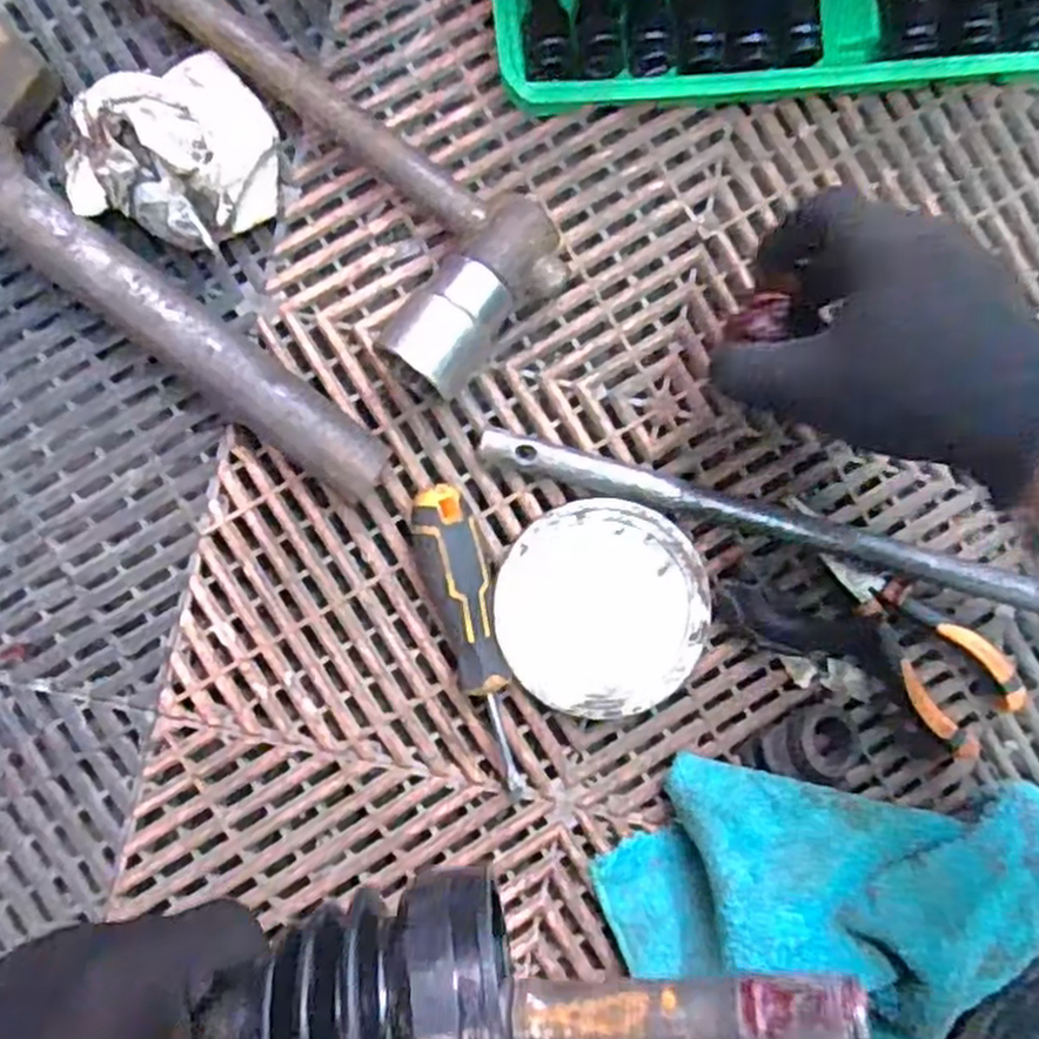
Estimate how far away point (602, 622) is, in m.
0.426
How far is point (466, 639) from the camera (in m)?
0.404
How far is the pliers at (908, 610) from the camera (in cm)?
44.5
